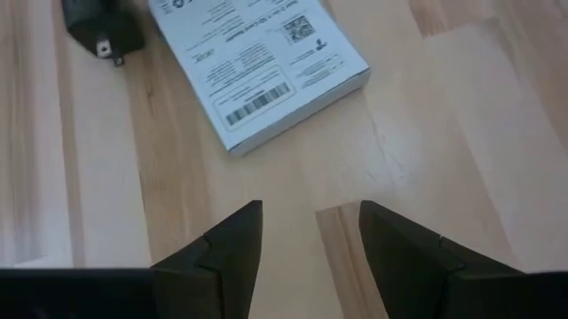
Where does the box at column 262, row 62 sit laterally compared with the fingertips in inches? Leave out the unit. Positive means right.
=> -0.9
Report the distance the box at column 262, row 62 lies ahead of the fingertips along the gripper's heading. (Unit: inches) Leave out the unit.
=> 2.6
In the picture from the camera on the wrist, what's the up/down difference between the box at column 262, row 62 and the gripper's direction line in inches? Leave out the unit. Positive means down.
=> -2.0
